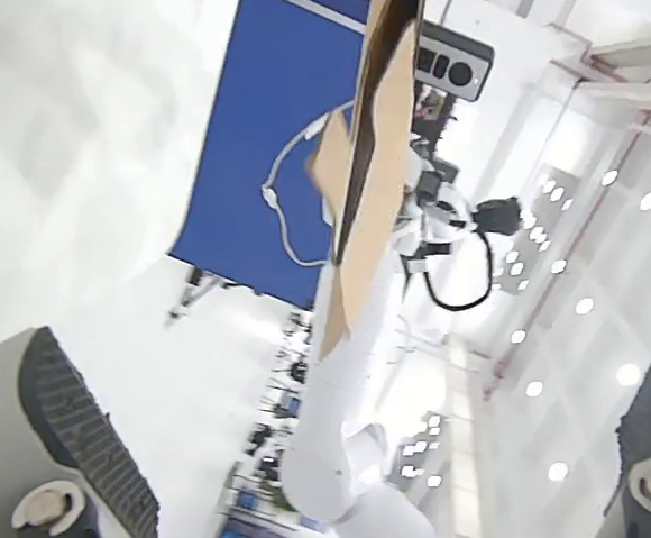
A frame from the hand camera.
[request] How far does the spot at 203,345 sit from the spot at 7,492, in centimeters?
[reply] 401.5
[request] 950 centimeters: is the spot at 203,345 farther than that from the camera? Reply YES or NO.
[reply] NO
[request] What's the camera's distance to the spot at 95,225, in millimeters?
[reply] 474
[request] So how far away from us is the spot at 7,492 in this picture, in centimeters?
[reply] 8.3
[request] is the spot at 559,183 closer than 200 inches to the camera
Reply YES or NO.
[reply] NO
